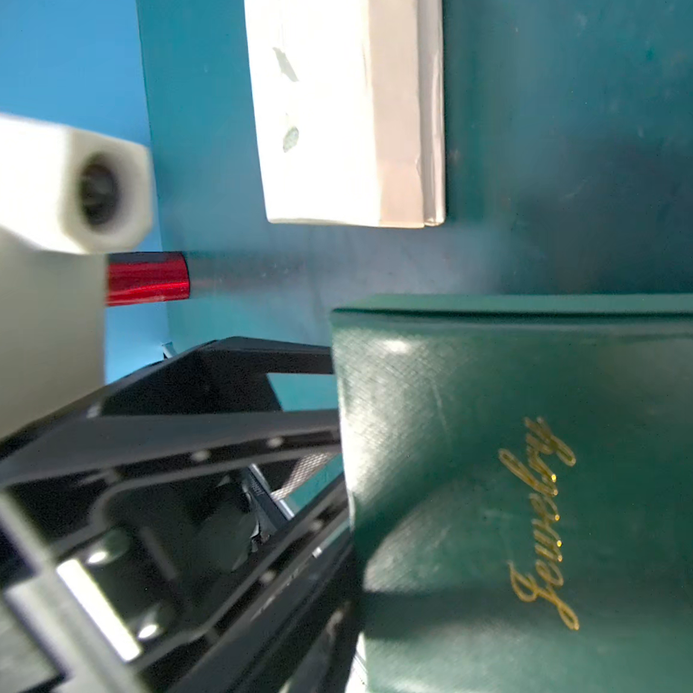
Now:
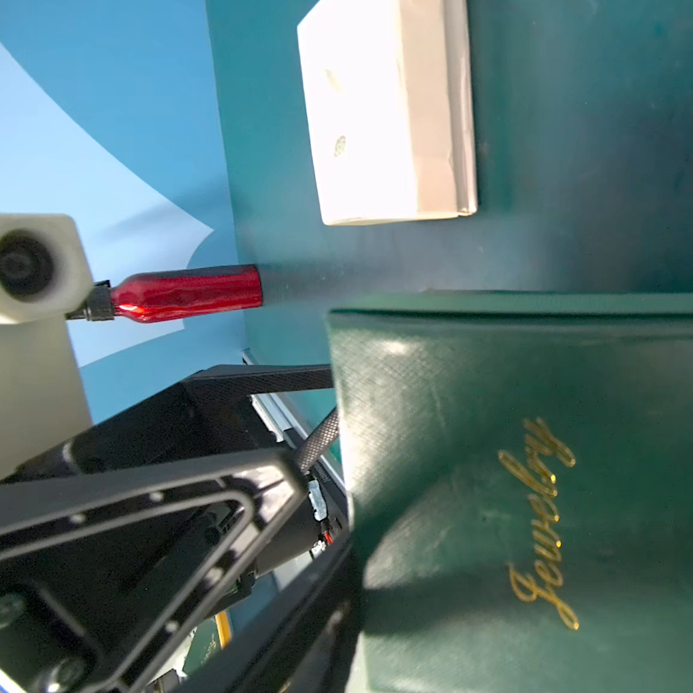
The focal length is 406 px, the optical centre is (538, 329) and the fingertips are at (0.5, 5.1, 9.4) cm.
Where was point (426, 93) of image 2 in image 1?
[394, 91]
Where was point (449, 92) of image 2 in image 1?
[419, 93]
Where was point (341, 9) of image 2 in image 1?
out of view
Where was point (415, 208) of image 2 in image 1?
[377, 216]
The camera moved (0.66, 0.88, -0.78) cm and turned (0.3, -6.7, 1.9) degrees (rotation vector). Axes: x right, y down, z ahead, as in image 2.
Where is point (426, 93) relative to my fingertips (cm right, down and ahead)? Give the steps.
Same point in image 1: (394, 91)
Lens distortion: small
Without the rotation = (394, 91) rotated by (-0.3, 6.7, -1.9) degrees = (439, 106)
Shift in x = 439 − 426 = 13 px
Pixels from centre = 439 − 538 = -99 px
Depth = (focal length × move right − pixels from centre × move ahead) ÷ shift = (406 × 0.66 − (-99) × (-0.78)) ÷ 13 = (267.96 − 77.22) ÷ 13 = 190.74 ÷ 13 = 14.7 cm
Right of the camera ≈ -4.0 cm
Down from the camera ≈ -8.0 cm
From the fingertips = (right, down, depth) − fingertips = (-4.0, -8.0, 14.7) − (0.5, 5.1, 9.4) = (-4.5, -13.1, 5.3) cm
If I closed now, would that point be between the fingertips? no
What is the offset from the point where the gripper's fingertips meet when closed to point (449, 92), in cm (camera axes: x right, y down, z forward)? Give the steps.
Same point in image 1: (419, 93)
Lens distortion: small
Without the rotation = (419, 93) rotated by (-0.3, 6.7, -1.9) degrees = (462, 105)
Shift in x = 462 − 449 = 13 px
Pixels from centre = 462 − 538 = -76 px
Depth = (focal length × move right − pixels from centre × move ahead) ÷ shift = (406 × 0.66 − (-76) × (-0.78)) ÷ 13 = (267.96 − 59.28) ÷ 13 = 208.68 ÷ 13 = 16.1 cm
Right of the camera ≈ -3.5 cm
Down from the camera ≈ -8.8 cm
From the fingertips = (right, down, depth) − fingertips = (-3.5, -8.8, 16.1) − (0.5, 5.1, 9.4) = (-4.0, -13.9, 6.7) cm
If I closed now, would that point be between the fingertips? no
